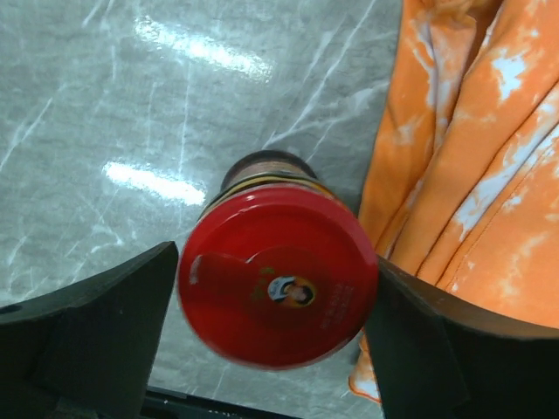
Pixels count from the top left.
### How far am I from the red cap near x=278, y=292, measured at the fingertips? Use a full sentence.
The straight-line distance between the gripper tips and the red cap near x=278, y=292 is 4.3 cm.

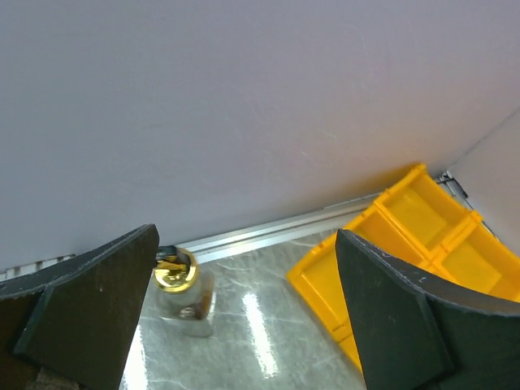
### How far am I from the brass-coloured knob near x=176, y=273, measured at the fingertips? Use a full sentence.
The straight-line distance between the gripper tips and the brass-coloured knob near x=176, y=273 is 11.0 cm.

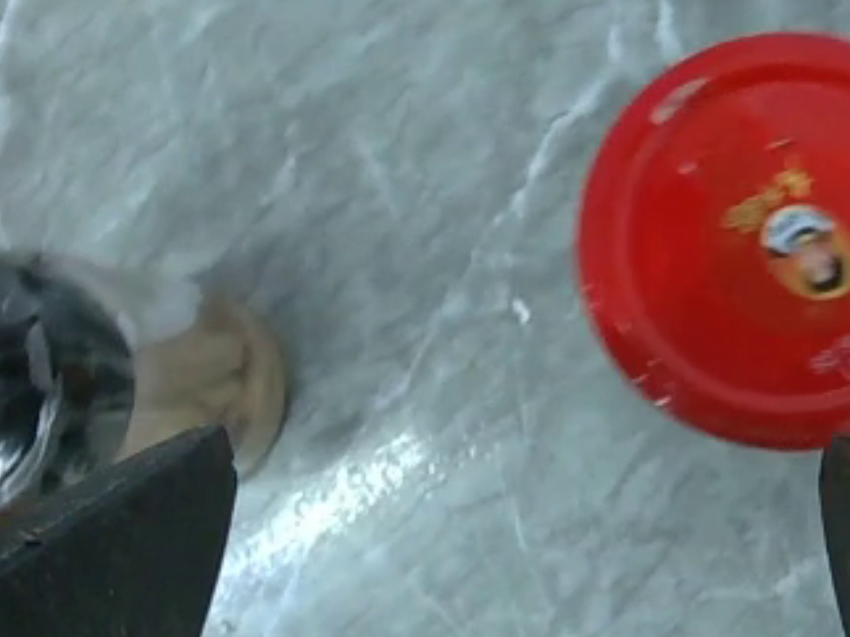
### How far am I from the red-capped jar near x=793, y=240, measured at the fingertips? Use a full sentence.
The straight-line distance between the gripper tips and the red-capped jar near x=793, y=240 is 5.3 cm.

